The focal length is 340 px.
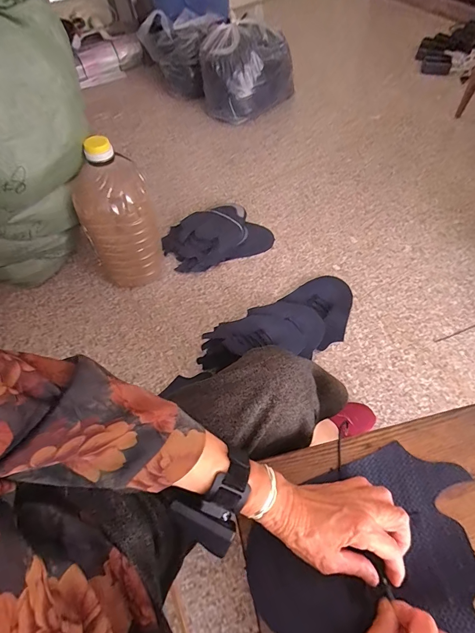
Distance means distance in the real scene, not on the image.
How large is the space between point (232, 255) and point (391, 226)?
0.522 meters

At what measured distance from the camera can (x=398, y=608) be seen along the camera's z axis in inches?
12.18

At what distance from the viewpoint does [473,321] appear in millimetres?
927

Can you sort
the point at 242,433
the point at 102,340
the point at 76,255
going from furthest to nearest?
the point at 76,255 > the point at 102,340 > the point at 242,433

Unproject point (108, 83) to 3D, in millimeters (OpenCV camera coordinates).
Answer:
(-510, -919, 1349)

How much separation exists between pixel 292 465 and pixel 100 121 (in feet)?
4.470

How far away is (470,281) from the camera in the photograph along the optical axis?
0.994 m

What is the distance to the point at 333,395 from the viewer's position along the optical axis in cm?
59.1

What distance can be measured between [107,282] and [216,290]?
321mm

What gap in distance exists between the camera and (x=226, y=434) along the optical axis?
1.260 feet

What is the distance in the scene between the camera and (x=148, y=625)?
31.2 centimetres

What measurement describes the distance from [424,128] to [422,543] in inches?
58.33

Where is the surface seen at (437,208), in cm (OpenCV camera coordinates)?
(66.2, -36.0, 113.6)

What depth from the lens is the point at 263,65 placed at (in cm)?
120.5

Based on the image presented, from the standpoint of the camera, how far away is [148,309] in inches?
38.20

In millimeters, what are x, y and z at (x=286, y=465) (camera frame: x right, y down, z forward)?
(57, 173, 397)

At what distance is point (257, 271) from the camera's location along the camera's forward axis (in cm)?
102.7

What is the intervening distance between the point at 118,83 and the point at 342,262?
1.151m

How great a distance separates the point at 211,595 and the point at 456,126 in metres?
1.737

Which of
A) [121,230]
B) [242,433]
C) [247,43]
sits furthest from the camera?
[247,43]

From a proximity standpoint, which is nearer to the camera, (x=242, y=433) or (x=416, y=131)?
(x=242, y=433)

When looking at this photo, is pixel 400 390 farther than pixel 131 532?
Yes

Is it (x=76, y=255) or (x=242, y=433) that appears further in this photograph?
(x=76, y=255)
